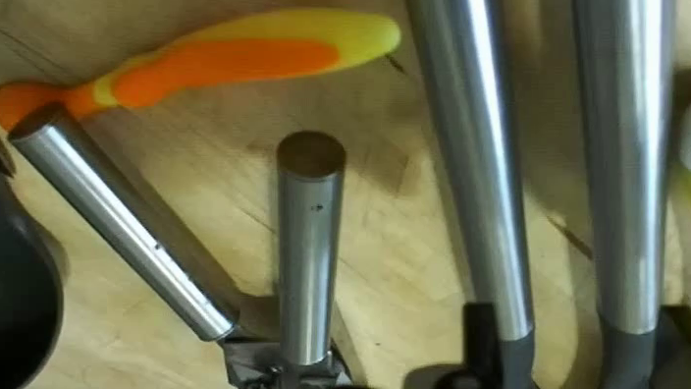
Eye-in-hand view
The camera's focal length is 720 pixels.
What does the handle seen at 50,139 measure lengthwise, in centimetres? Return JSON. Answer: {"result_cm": 10.1}
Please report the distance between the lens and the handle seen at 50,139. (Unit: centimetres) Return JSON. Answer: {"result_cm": 21.7}
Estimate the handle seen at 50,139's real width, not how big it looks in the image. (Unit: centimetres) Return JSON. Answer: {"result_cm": 1.8}
